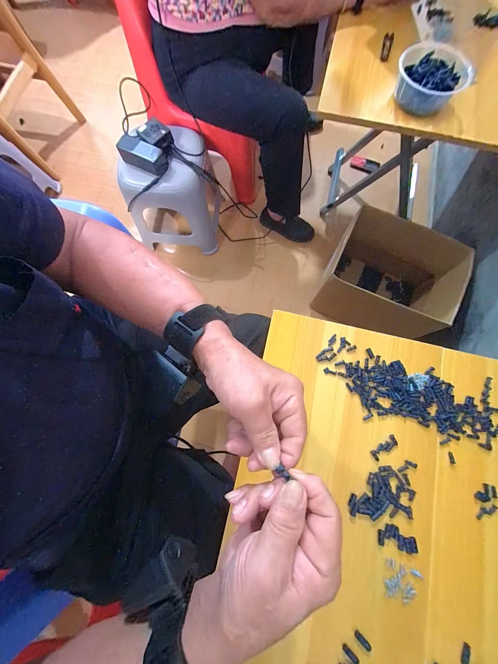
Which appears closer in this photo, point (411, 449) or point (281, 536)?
point (281, 536)

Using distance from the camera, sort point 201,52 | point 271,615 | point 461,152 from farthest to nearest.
point 461,152, point 201,52, point 271,615

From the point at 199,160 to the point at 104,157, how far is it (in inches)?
31.29

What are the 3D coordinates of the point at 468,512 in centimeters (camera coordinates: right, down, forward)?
(32.4, 26.6, 35.6)

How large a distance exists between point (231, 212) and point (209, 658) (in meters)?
1.19

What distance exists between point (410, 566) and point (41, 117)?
7.058ft

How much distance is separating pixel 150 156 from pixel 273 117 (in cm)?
39.0

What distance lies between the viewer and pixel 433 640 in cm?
31.5

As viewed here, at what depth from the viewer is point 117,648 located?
19.6 centimetres

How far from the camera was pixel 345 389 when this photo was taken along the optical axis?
0.40 metres

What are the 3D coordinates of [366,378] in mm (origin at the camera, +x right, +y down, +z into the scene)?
(194, 77, 402)

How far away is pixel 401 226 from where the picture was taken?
78.7cm

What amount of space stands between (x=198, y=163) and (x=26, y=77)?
3.200 ft

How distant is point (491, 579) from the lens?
33.3 centimetres

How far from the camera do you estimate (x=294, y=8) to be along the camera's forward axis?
0.63 m

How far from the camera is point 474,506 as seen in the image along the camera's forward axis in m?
0.36

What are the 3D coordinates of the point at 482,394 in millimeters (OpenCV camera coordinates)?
(379, 102, 394)

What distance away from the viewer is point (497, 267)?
27.55 inches

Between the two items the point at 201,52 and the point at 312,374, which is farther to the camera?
the point at 201,52

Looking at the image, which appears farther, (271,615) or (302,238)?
(302,238)

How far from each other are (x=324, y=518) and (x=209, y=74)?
3.454ft

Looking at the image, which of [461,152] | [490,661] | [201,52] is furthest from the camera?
[461,152]

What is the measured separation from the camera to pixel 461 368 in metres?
0.40
